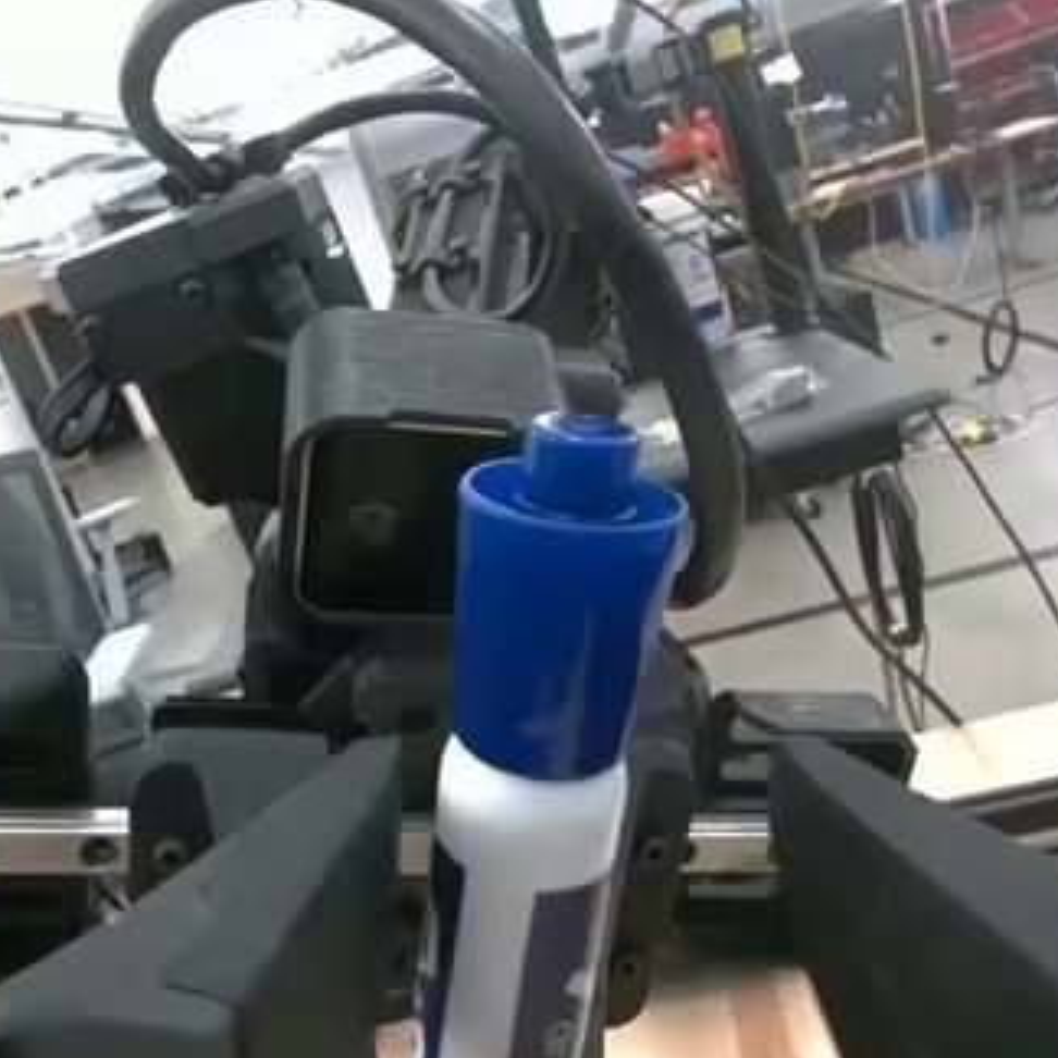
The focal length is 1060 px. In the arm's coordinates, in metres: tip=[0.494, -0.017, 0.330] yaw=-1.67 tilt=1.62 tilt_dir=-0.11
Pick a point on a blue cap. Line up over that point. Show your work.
Blue cap: pixel (563, 602)
Where the gripper would land: (585, 770)
Offset right in the image ≈ 0.002 m
Offset up in the image ≈ -0.014 m (measured parallel to the ground, though from here the point appears above the landing spot)
Image right, in the arm's axes = (cos(yaw), sin(yaw)) = (cos(-1.67), sin(-1.67)) = (-0.099, -0.995)
Image up, in the arm's axes = (-sin(yaw), cos(yaw)) = (0.995, -0.099)
Move = offset right × image right + offset up × image up = 0.002 × (-0.099, -0.995) + (-0.014) × (0.995, -0.099) = (-0.014, -0.001) m
New position = tip + move = (0.494, -0.017) + (-0.014, -0.001) = (0.480, -0.018) m
Length of the move = √((-0.014)² + (-0.001)²) = 0.014 m
Already lined up (within 0.02 m)? 0.014 < 0.02, so yes
